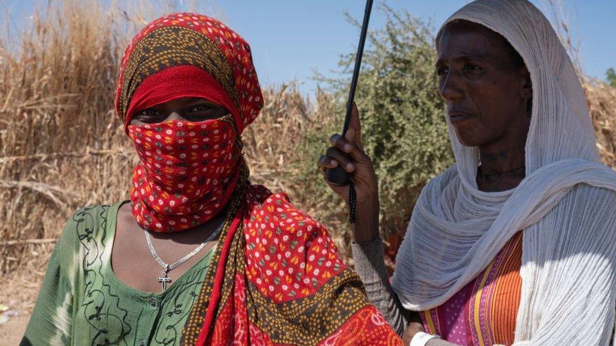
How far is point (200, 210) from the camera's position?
7.43 feet

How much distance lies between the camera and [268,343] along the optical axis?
2.09 meters

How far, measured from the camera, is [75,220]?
7.78 feet

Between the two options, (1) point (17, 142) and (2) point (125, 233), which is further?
(1) point (17, 142)

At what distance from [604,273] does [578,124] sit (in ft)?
1.95

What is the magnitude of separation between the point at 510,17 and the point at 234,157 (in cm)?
121

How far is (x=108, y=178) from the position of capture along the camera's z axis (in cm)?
812

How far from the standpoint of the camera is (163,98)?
2074 millimetres

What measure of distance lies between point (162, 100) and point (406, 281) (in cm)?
143

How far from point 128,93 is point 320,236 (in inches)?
32.2

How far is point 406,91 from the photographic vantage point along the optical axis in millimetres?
6711

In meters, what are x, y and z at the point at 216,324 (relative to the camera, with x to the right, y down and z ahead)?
(-0.30, 0.49, 2.07)

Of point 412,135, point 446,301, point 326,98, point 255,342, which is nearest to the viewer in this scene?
point 255,342

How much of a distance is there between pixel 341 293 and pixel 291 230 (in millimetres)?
268

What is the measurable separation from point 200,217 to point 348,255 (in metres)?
5.39

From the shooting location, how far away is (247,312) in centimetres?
214

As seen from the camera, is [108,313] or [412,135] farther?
[412,135]

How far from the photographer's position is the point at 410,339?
8.57 ft

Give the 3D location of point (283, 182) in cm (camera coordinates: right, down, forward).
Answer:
(-30, 12, 782)

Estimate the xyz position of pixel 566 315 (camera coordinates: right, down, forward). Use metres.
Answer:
(0.91, 0.50, 2.26)

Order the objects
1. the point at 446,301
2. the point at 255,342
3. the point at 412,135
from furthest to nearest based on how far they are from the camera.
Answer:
1. the point at 412,135
2. the point at 446,301
3. the point at 255,342

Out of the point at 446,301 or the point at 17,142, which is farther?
the point at 17,142

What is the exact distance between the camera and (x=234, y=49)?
223 cm
